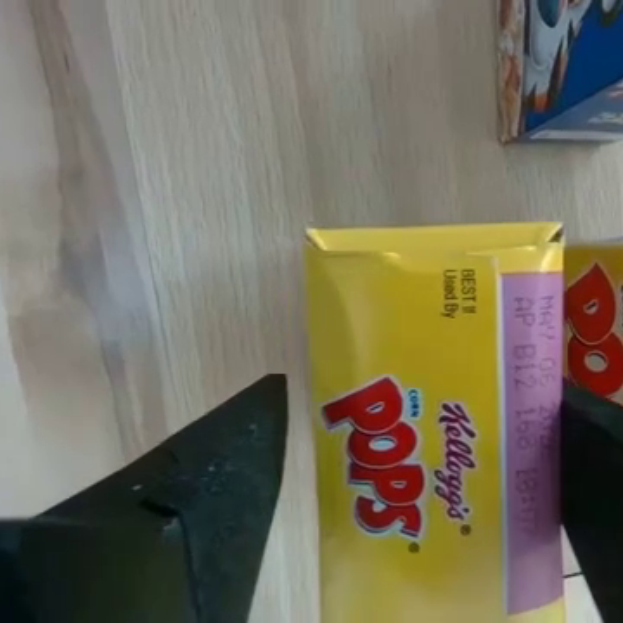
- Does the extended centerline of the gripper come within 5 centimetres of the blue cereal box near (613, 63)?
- No.
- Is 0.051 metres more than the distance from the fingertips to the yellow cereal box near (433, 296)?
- Yes.
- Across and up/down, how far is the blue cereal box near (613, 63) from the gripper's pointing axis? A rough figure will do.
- Right 5 centimetres / up 6 centimetres.
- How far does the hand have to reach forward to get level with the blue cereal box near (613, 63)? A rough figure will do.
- 5 centimetres.
